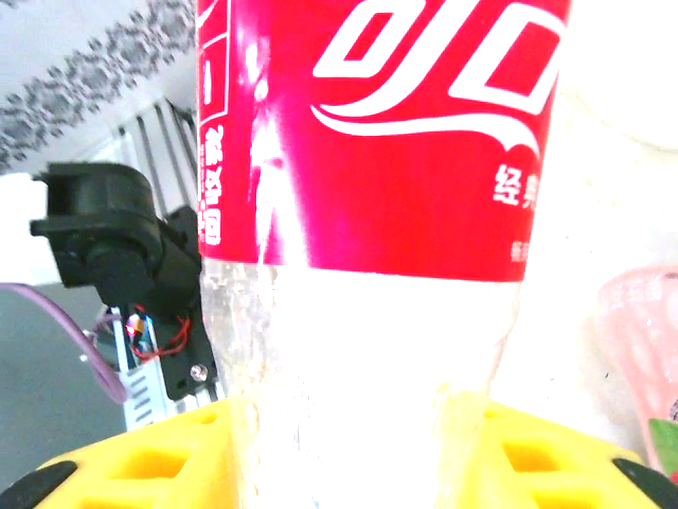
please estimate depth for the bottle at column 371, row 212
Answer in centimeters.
approx. 5.5 centimeters
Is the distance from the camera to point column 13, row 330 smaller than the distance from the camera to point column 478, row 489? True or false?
false
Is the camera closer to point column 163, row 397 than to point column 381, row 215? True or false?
false
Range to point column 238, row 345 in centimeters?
approx. 6.7 centimeters
